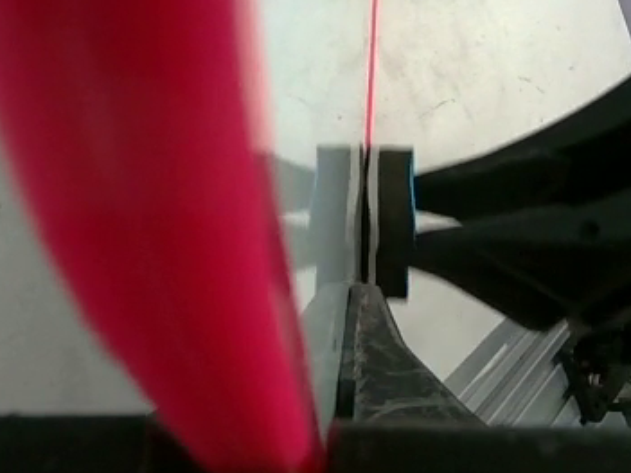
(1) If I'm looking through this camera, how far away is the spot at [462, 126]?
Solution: That's 49.3 cm.
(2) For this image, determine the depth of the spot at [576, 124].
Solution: Its depth is about 26.9 cm.
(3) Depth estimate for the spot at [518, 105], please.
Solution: Around 54.5 cm.
